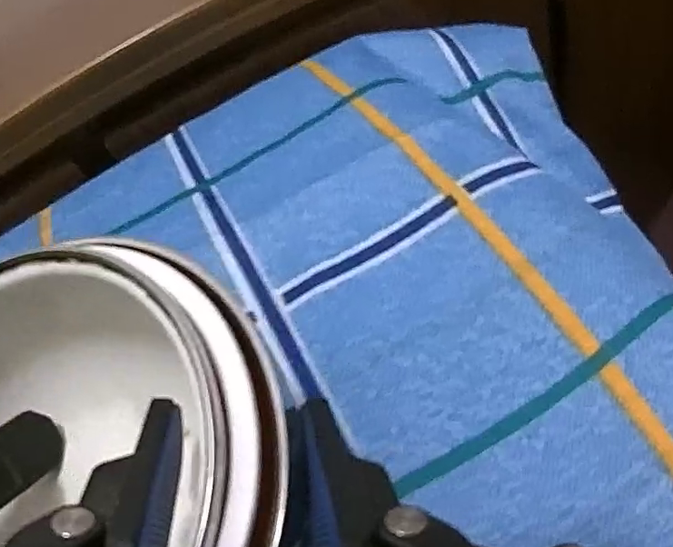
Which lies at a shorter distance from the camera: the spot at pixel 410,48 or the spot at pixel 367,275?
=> The spot at pixel 367,275
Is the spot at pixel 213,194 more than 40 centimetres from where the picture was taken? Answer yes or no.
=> No
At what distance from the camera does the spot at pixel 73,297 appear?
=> 13.1 centimetres
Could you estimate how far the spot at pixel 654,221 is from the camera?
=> 33.9 centimetres
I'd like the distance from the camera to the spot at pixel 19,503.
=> 13.0 centimetres
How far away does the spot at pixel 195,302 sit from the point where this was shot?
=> 11.0 centimetres
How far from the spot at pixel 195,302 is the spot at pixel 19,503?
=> 8.8 centimetres
